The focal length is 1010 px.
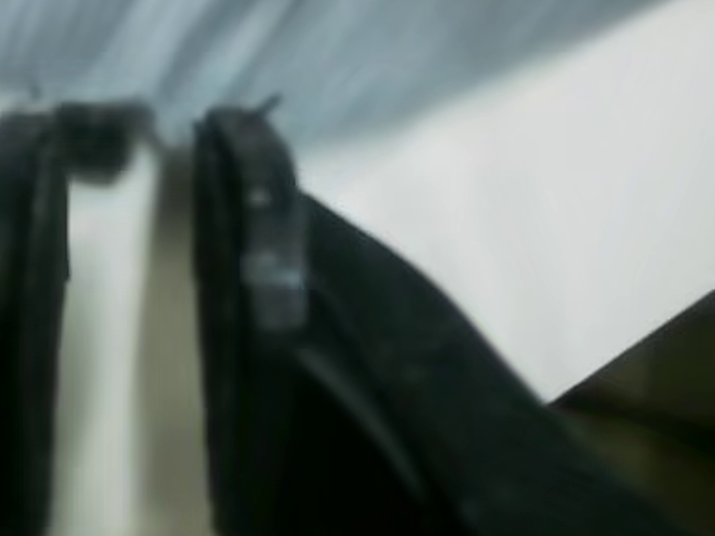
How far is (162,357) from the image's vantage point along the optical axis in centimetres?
12.8

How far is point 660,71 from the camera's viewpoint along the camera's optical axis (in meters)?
0.16

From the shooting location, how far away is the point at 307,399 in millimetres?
79

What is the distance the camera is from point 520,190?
0.501 feet

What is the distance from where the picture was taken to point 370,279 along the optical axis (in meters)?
0.09

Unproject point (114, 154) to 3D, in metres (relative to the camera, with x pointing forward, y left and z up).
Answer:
(0.116, 0.029, 0.013)

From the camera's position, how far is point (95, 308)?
12.0cm

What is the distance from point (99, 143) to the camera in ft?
0.38

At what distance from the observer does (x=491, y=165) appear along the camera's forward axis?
0.15m

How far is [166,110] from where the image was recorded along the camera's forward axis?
0.12 m
